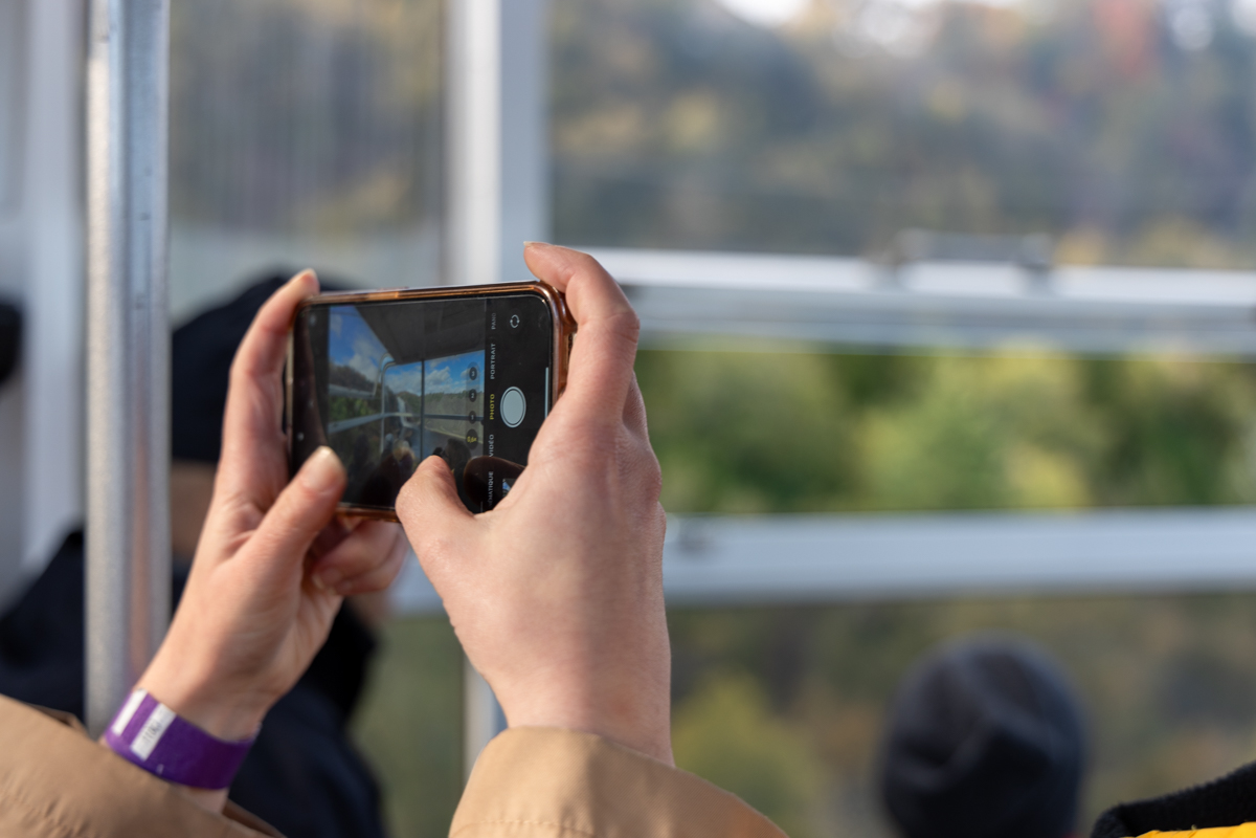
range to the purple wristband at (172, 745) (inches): 29
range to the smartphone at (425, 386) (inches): 28
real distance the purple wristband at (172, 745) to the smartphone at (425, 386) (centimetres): 23
